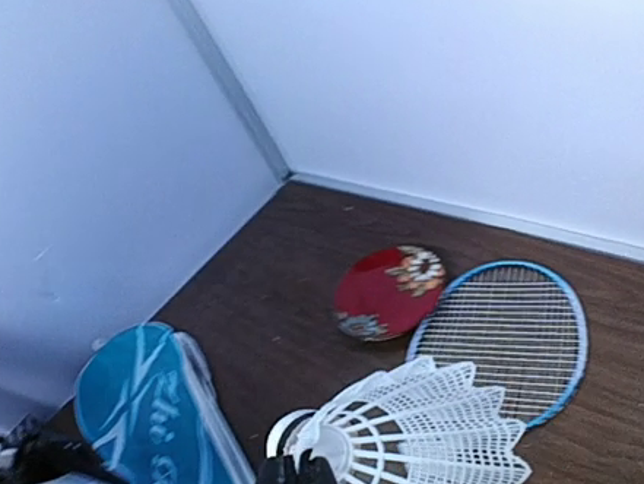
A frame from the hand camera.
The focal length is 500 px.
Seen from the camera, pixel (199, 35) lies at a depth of 84.2 centimeters.
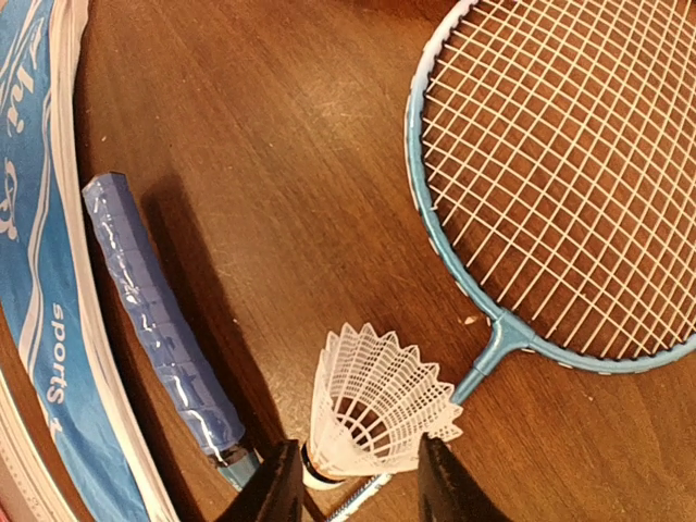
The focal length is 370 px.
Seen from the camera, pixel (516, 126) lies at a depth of 14.3 centimeters.
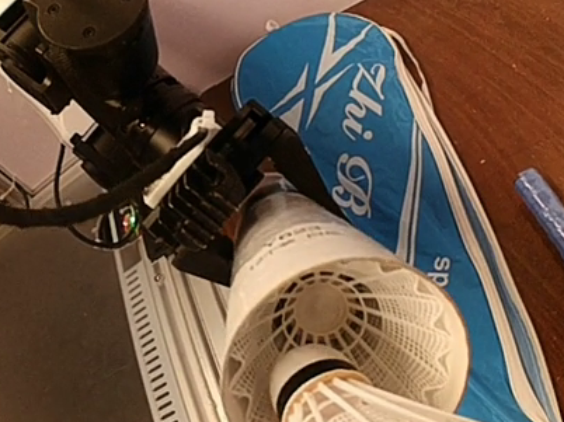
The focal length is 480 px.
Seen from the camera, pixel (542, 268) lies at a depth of 37.0 centimeters.
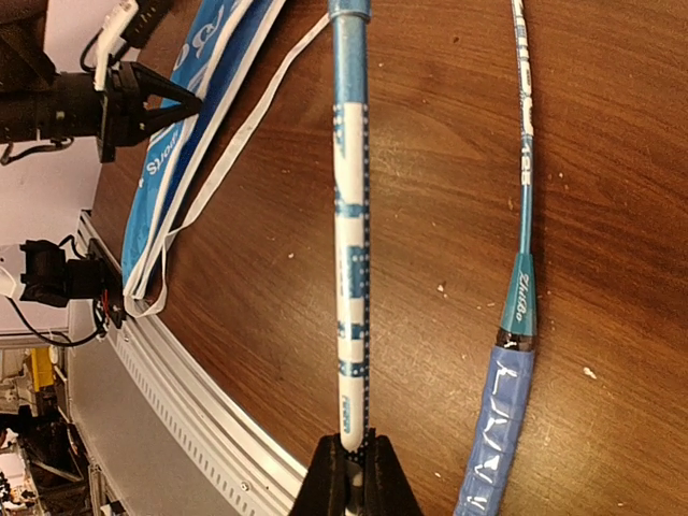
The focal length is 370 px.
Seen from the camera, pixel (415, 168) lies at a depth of 22.9 centimeters.
